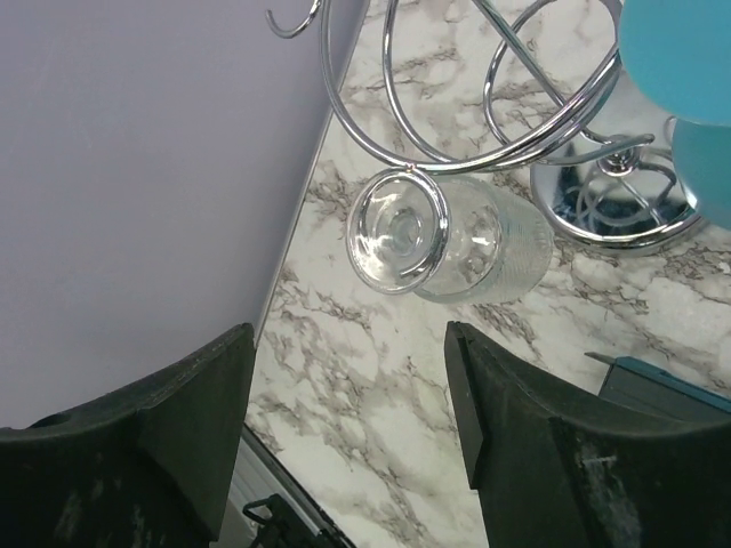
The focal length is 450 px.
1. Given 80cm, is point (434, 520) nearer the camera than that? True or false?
True
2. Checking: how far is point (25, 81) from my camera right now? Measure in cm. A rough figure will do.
42cm
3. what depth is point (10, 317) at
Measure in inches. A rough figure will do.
19in
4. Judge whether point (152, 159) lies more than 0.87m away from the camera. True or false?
False
